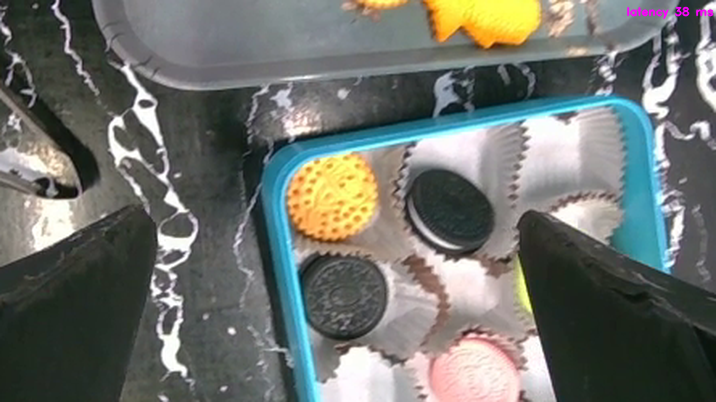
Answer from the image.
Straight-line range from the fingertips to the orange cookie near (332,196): 160 mm.
